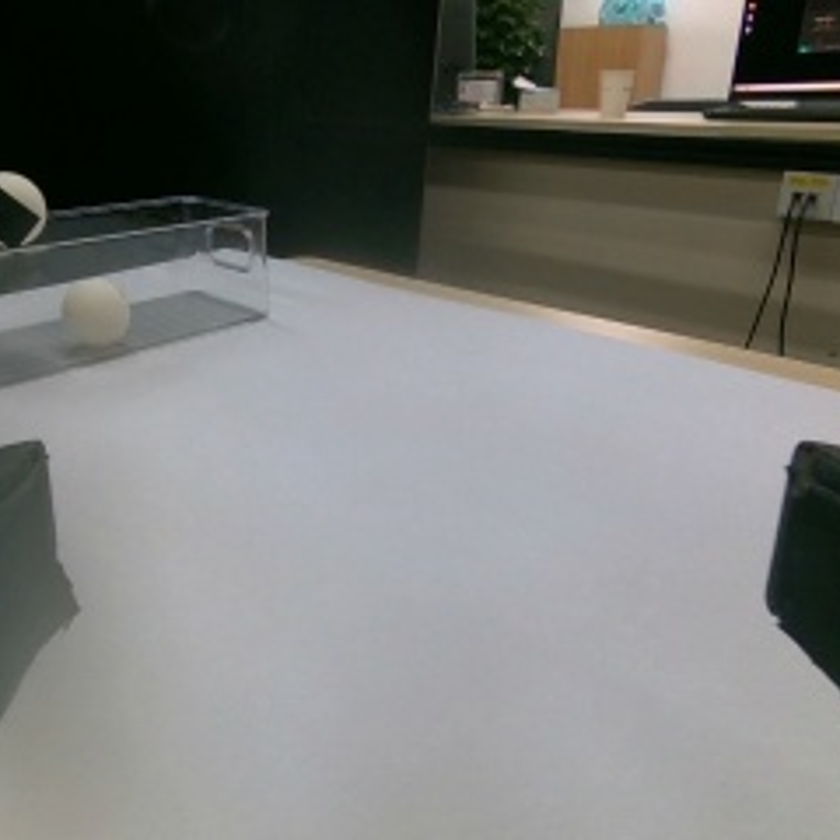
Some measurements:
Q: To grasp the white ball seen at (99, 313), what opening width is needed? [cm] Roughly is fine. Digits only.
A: 4
